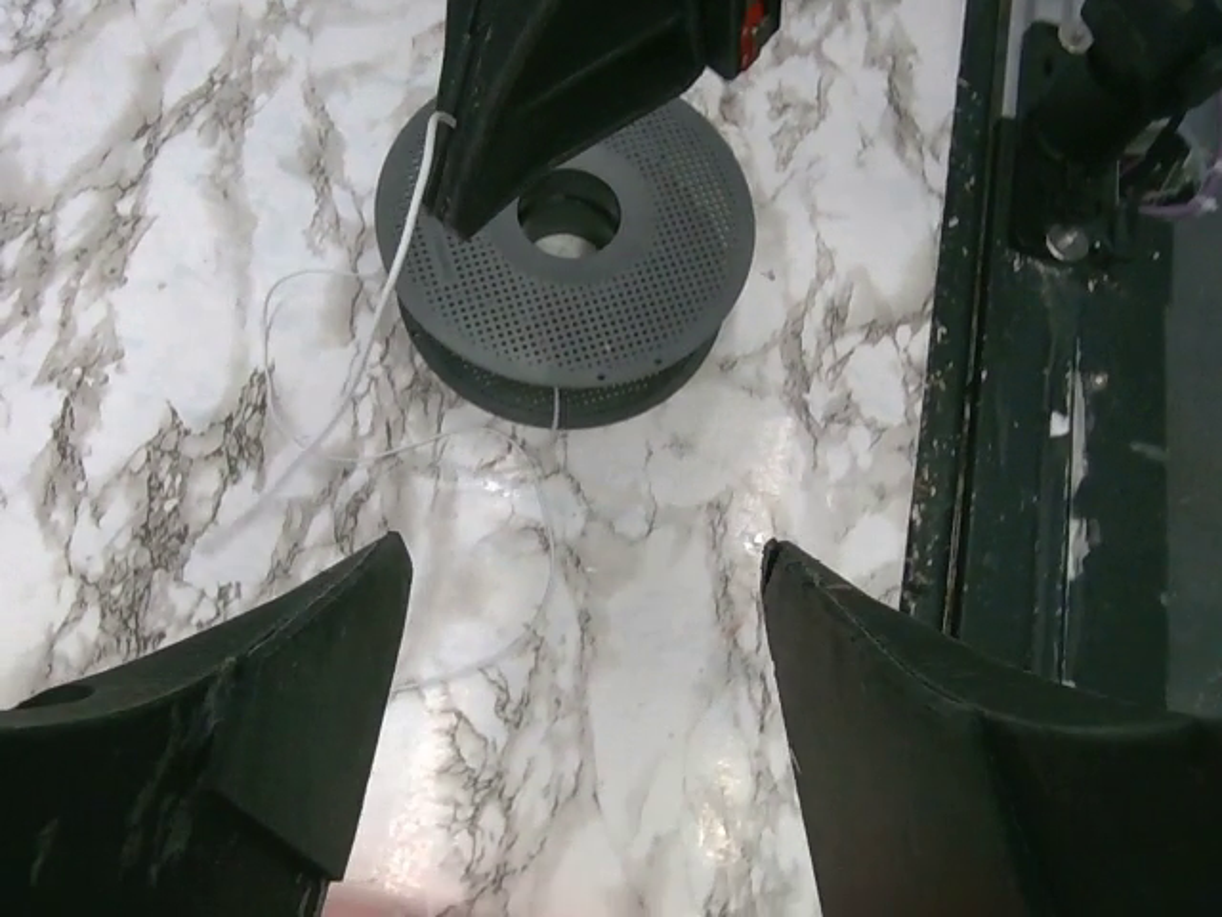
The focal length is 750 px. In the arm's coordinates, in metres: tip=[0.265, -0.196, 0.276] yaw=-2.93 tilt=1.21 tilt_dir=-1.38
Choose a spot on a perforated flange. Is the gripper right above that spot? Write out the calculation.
Perforated flange: pixel (516, 323)
Where the gripper would land: (568, 666)
Gap right in the picture ≈ -0.030 m
Gap up in the picture ≈ 0.159 m
Picture right, in the arm's axes = (cos(yaw), sin(yaw)) = (cos(-2.93), sin(-2.93)) = (-0.978, -0.210)
Picture up, in the arm's axes = (-sin(yaw), cos(yaw)) = (0.210, -0.978)
Move = gap right * picture right + gap up * picture up = -0.030 * (-0.978, -0.210) + 0.159 * (0.210, -0.978) = (0.063, -0.149) m
Goal = tip + move = (0.265, -0.196) + (0.063, -0.149) = (0.328, -0.345) m
Length of the move = sqrt(0.063^2 + (-0.149)^2) = 0.162 m
Lined up (within 0.02 m)? 0.162 >= 0.02, so no
